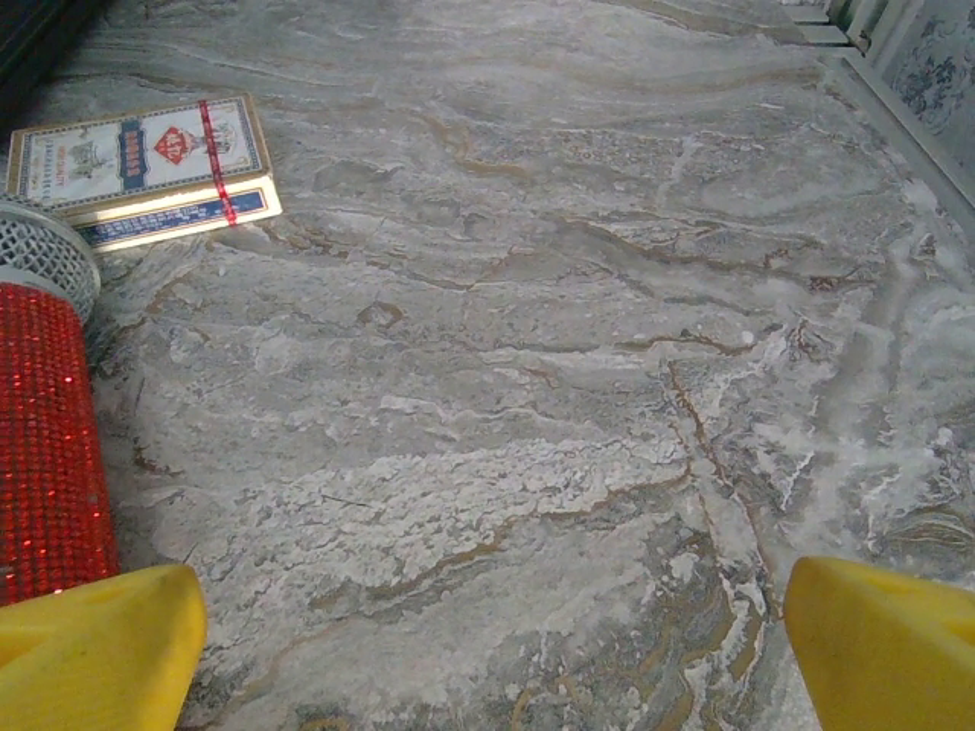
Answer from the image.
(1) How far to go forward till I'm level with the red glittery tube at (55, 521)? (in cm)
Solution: about 2.7 centimeters
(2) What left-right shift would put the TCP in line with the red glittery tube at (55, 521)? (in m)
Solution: 0.090 meters to the left
